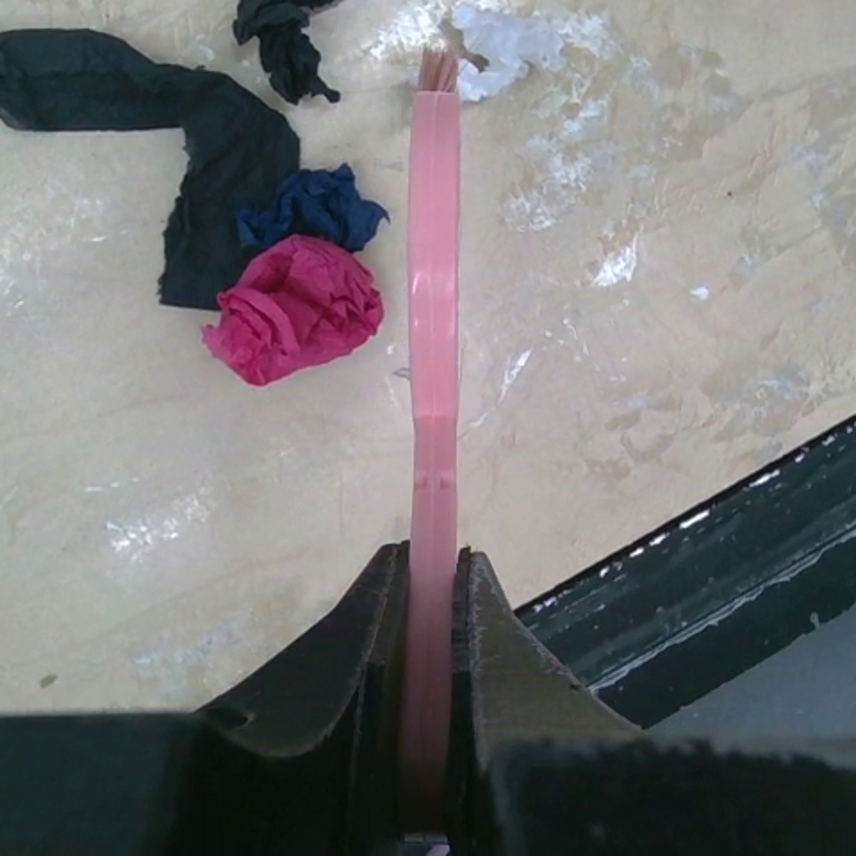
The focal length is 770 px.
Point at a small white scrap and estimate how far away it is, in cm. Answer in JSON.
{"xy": [518, 43], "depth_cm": 31.3}
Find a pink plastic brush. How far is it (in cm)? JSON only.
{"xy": [428, 419], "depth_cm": 15.2}
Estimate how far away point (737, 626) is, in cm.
43.9
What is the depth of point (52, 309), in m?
0.30
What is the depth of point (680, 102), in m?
0.35
